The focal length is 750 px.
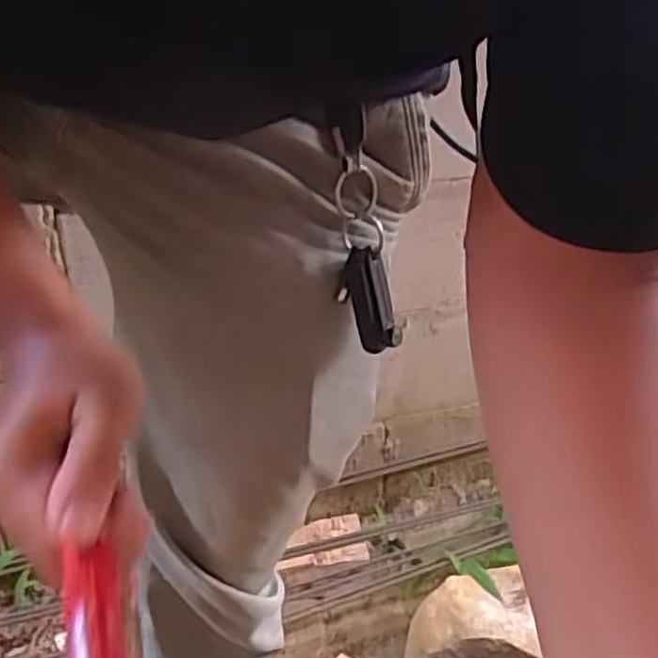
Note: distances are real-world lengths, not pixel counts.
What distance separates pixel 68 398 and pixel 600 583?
22.4cm

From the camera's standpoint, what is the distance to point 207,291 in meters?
0.487

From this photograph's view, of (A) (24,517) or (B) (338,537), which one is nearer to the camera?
(A) (24,517)

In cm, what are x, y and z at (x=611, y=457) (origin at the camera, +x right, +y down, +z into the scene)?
(11.1, 5.0, 28.6)

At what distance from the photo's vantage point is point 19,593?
114.7cm

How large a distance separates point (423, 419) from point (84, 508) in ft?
3.479

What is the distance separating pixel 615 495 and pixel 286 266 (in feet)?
0.863

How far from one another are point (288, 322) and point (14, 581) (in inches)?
34.76

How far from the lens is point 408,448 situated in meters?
1.330

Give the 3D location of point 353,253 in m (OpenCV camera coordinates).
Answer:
(0.016, -0.046, 0.473)

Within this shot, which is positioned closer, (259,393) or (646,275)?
(646,275)

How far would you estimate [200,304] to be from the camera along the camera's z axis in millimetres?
491

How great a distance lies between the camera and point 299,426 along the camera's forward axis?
0.528m

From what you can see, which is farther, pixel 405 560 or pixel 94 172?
pixel 405 560

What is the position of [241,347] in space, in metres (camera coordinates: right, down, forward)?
(-0.057, 0.013, 0.501)

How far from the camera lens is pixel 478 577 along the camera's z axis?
107.9 centimetres

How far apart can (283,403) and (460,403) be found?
821 millimetres

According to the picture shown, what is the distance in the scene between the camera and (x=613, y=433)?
288 mm

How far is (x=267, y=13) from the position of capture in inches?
16.44

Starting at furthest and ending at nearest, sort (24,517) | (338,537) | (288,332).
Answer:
(338,537) → (288,332) → (24,517)

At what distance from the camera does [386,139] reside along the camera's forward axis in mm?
464

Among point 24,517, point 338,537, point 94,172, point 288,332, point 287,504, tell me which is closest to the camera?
point 24,517

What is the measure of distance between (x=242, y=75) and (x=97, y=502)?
0.247 m
